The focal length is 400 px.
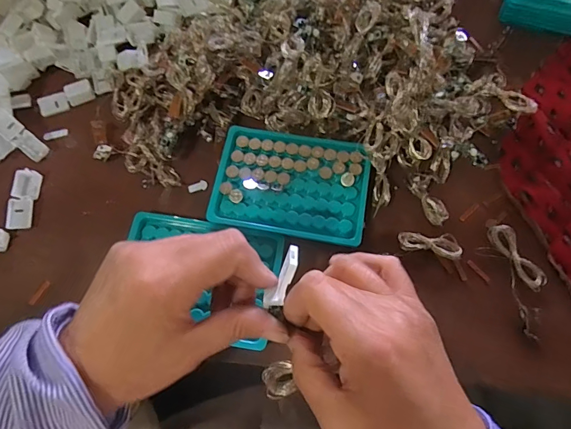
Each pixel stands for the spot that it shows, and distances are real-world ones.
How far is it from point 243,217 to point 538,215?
0.253 meters

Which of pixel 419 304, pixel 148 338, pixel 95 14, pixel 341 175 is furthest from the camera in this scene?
pixel 95 14

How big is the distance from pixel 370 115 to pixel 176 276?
224 mm

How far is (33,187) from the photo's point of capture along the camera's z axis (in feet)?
1.223

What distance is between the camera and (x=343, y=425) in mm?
198

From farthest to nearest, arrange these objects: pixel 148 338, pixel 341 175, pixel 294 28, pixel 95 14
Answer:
pixel 95 14 > pixel 294 28 > pixel 341 175 > pixel 148 338

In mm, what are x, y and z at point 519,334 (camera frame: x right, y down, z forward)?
(186, 95, 314)

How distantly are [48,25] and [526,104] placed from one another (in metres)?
0.494

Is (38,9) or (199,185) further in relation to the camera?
(38,9)

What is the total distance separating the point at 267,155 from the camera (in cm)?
35.8

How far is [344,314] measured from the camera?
0.198 meters

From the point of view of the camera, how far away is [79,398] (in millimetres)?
203

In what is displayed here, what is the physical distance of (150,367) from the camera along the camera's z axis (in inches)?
8.26

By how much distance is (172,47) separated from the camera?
390 millimetres

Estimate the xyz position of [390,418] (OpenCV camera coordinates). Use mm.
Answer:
(49, 96, 186)

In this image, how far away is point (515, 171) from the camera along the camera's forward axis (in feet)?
1.151

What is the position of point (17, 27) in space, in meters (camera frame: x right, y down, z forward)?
(-0.276, -0.192, 0.408)

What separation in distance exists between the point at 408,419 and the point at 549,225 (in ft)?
0.791

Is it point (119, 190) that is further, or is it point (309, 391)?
point (119, 190)

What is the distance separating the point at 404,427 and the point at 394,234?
7.31 inches

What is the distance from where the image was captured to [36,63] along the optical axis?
40.6cm

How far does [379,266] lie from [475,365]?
0.443 ft

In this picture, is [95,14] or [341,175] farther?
[95,14]
